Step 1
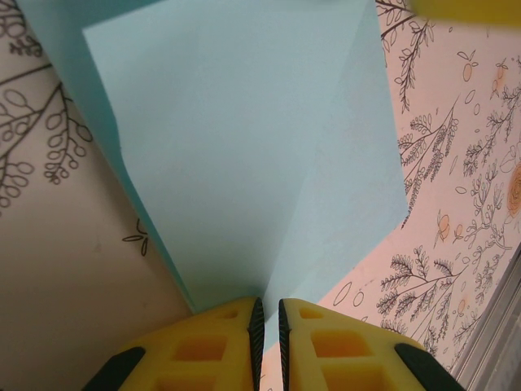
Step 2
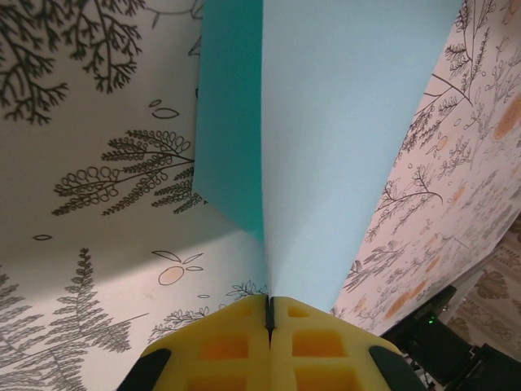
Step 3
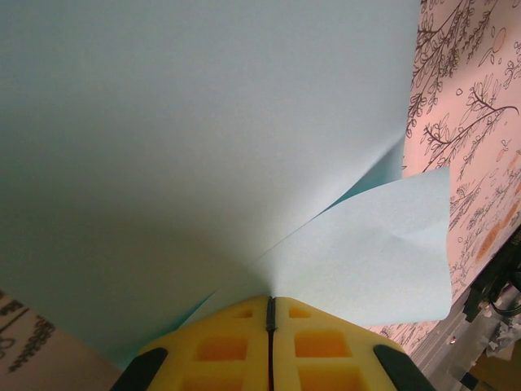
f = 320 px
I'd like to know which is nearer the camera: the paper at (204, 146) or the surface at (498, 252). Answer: The paper at (204, 146).
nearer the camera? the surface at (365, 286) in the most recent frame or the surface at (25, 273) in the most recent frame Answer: The surface at (25, 273) in the most recent frame.
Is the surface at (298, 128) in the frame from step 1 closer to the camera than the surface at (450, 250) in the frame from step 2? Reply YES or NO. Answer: YES.
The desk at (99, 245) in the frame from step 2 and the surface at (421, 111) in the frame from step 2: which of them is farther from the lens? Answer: The surface at (421, 111) in the frame from step 2.
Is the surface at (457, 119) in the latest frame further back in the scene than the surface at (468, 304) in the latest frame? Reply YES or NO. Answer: NO.
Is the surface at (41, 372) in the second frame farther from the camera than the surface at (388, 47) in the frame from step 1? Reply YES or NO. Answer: NO.
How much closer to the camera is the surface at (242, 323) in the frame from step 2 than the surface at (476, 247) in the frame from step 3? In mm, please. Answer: 177 millimetres.
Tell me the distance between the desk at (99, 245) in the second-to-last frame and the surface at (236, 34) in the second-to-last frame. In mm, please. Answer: 62 millimetres.
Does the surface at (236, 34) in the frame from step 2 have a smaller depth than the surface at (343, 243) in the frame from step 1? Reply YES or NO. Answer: YES.
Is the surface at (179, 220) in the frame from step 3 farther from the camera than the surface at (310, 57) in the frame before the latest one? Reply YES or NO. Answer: NO.
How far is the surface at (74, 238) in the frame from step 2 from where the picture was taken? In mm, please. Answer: 76 millimetres.
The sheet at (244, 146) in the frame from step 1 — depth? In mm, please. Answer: 81 millimetres.
